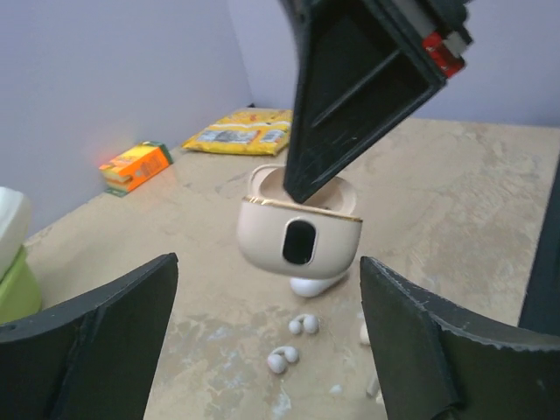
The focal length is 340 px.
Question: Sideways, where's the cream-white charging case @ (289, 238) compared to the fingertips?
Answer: 10 mm right.

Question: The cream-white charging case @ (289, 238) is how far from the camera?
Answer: 138 mm.

